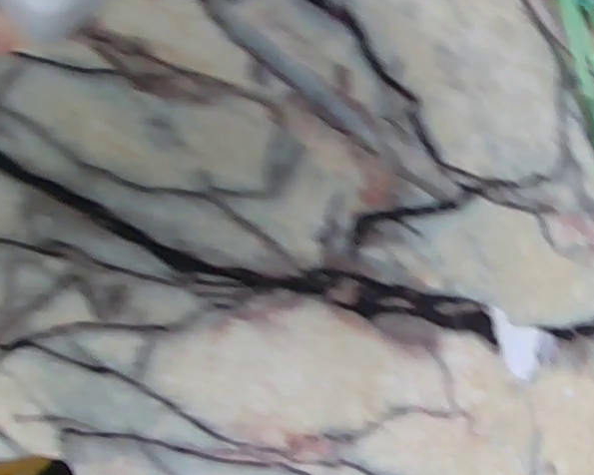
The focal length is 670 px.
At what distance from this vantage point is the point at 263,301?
0.199m

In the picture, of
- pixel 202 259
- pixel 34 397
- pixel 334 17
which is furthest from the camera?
pixel 334 17

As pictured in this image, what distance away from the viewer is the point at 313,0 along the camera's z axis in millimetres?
211

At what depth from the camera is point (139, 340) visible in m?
0.184

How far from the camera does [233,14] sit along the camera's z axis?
200 mm

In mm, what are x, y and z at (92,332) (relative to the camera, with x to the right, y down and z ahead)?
(-57, 27, 179)

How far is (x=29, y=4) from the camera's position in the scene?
0.488 ft

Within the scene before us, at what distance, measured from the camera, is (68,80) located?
17.9cm

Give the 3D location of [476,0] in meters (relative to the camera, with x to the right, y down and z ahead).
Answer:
(0.068, -0.090, 0.237)

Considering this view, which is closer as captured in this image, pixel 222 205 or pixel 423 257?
pixel 222 205

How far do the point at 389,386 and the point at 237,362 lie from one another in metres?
0.052

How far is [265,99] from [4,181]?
83 mm

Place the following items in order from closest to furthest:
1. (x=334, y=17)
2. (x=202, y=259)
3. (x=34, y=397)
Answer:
1. (x=34, y=397)
2. (x=202, y=259)
3. (x=334, y=17)

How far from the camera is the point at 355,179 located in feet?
0.698

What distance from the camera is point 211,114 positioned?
19.5 cm

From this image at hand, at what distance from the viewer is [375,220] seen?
0.215 metres

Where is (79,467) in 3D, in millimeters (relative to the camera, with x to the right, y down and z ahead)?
(-63, 66, 174)

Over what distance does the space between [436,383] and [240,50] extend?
12.7 cm

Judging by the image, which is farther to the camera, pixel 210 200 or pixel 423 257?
pixel 423 257

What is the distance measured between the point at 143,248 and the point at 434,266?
0.097m

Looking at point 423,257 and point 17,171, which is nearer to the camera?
point 17,171

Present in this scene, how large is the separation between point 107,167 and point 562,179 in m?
0.171

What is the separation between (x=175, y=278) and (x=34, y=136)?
0.057 metres
